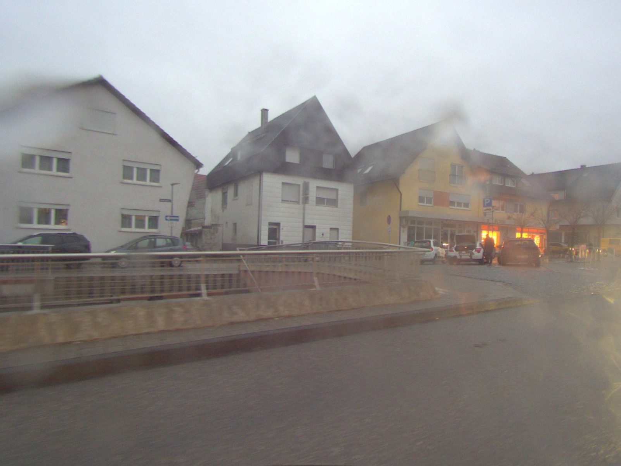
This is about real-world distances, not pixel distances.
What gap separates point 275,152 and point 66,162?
13.7 m

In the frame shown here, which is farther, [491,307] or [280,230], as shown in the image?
[280,230]

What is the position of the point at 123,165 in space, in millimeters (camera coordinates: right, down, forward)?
(-11210, -3874, 22970)

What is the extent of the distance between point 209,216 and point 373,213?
16.5 metres

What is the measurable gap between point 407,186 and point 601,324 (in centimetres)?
2903

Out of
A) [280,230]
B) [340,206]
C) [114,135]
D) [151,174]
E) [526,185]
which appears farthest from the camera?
[526,185]

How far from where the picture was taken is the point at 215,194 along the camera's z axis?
37903 millimetres

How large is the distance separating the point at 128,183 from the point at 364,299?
20.2 m

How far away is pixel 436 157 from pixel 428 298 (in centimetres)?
3126

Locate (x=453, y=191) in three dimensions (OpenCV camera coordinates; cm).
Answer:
(1411, -391, 3762)

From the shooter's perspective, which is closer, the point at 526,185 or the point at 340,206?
the point at 340,206

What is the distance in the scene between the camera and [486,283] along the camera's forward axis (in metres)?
10.2

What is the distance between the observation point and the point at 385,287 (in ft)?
24.5

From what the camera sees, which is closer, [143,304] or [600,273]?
[143,304]

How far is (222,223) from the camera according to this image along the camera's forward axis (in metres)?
35.8

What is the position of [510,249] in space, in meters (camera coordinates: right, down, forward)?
(10.23, 0.83, 19.47)

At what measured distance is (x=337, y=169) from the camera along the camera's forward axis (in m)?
32.2

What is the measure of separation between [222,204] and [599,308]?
3187cm

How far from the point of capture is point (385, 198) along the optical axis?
3538 centimetres

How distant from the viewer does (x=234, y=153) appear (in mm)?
34163

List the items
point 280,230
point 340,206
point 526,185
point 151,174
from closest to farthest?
point 151,174 < point 280,230 < point 340,206 < point 526,185

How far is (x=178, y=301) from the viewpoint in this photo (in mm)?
13492

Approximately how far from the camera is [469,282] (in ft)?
34.3
